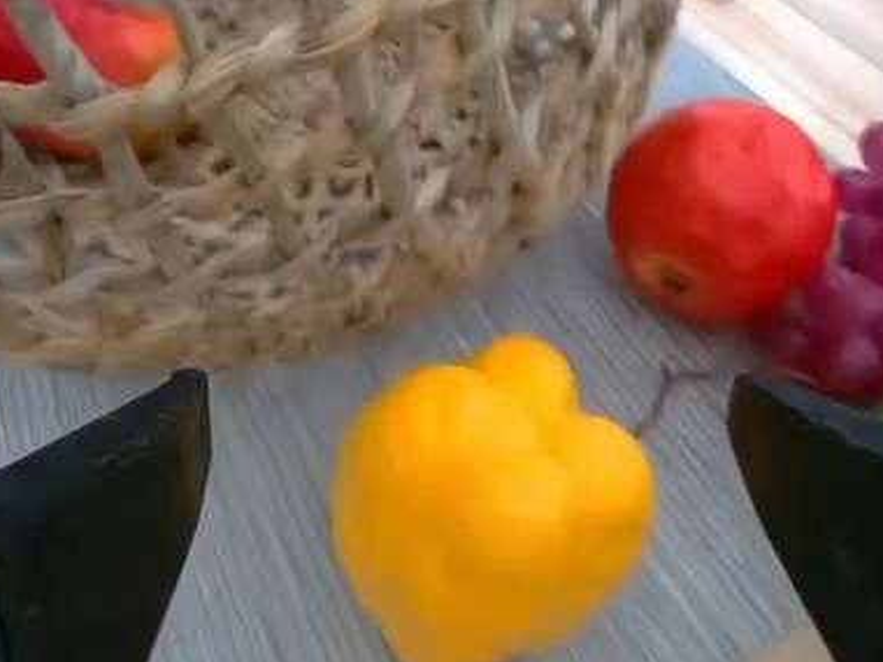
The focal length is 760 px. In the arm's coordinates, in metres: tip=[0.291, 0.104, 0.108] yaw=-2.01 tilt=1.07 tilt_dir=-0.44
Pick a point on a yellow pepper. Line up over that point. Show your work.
Yellow pepper: pixel (493, 495)
Going straight down, the gripper lands at: (462, 555)
Offset right in the image ≈ 0.006 m
Offset up in the image ≈ 0.010 m
Image right, in the arm's axes = (cos(yaw), sin(yaw)) = (cos(-2.01), sin(-2.01)) = (-0.425, -0.905)
Image up, in the arm's axes = (-sin(yaw), cos(yaw)) = (0.905, -0.425)
Move = offset right × image right + offset up × image up = 0.006 × (-0.425, -0.905) + 0.010 × (0.905, -0.425) = (0.007, -0.010) m
New position = tip + move = (0.291, 0.104) + (0.007, -0.010) = (0.298, 0.094) m
Length of the move = √(0.007² + (-0.010)²) = 0.012 m
Lined up to begin with (within 0.02 m)? 0.012 < 0.02, so yes
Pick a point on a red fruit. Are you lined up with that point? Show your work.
Red fruit: pixel (721, 184)
Going straight down, the gripper lands at: (462, 555)
Offset right in the image ≈ 0.084 m
Offset up in the image ≈ 0.113 m
Image right, in the arm's axes = (cos(yaw), sin(yaw)) = (cos(-2.01), sin(-2.01)) = (-0.425, -0.905)
Image up, in the arm's axes = (-sin(yaw), cos(yaw)) = (0.905, -0.425)
Move = offset right × image right + offset up × image up = 0.084 × (-0.425, -0.905) + 0.113 × (0.905, -0.425) = (0.067, -0.124) m
New position = tip + move = (0.291, 0.104) + (0.067, -0.124) = (0.358, -0.020) m
Length of the move = √(0.067² + (-0.124)²) = 0.141 m
Lined up (within 0.02 m)? 0.141 ≥ 0.02, so no
